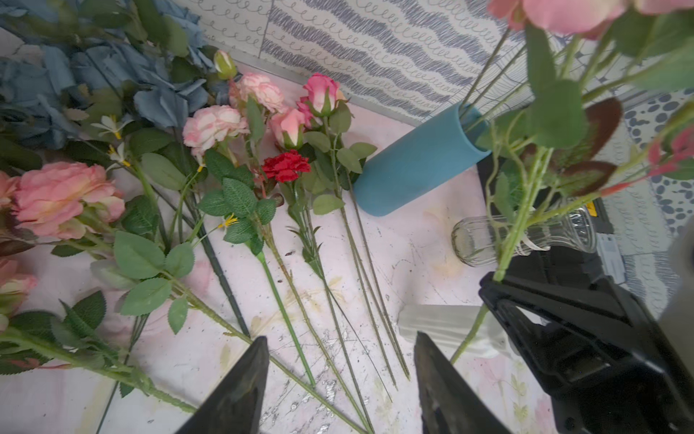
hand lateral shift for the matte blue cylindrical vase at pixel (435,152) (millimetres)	right by 116
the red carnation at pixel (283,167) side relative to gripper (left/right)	left
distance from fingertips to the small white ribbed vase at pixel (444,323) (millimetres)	303
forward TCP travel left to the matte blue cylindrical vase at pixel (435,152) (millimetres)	239
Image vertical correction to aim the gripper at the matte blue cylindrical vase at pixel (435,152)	up
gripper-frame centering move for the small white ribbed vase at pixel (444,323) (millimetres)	right by 145, then down by 199
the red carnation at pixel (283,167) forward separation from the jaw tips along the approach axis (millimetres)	258
